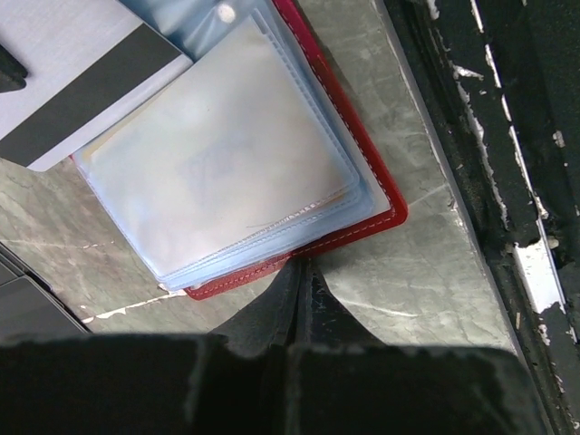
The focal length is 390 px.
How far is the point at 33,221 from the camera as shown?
18.7cm

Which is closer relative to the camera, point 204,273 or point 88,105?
point 88,105

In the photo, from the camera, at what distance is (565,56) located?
90 millimetres

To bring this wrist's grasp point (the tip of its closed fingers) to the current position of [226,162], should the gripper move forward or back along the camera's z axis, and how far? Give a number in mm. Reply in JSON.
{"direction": "back", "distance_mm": 24}

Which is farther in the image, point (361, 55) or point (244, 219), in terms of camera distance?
point (244, 219)

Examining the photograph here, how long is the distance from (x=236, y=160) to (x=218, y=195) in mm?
15

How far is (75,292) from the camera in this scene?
0.208 meters

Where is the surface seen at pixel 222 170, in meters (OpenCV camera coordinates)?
(-0.021, -0.015, 0.127)

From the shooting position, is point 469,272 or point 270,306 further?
point 469,272

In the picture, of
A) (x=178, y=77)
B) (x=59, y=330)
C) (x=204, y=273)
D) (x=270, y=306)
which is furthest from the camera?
(x=59, y=330)

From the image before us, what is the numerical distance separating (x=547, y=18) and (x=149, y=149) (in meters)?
0.119

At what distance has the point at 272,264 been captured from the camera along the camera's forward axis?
154mm

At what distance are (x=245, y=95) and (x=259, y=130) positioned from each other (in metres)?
0.011

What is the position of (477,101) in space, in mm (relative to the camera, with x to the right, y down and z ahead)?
(50, -31, 101)

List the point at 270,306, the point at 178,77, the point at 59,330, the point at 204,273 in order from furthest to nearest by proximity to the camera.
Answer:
the point at 59,330
the point at 204,273
the point at 178,77
the point at 270,306

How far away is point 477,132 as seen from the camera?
10.6 centimetres

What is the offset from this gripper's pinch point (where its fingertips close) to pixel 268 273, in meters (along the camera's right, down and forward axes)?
(-0.014, 0.004, 0.010)

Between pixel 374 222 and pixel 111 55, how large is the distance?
0.093m

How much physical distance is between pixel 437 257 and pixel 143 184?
105 millimetres

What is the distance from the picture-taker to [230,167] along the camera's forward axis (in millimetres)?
126

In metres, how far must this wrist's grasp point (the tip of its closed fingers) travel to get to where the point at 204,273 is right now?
0.038

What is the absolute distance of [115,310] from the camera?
0.206m

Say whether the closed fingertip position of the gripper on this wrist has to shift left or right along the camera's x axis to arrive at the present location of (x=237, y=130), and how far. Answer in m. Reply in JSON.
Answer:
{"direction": "left", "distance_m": 0.021}

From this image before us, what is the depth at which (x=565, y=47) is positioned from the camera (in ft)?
0.291

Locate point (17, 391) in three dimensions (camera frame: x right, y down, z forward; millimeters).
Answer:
(-22, 14, 33)

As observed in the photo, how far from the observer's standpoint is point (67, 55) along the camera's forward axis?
0.368 feet

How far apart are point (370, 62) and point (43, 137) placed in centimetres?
11.0
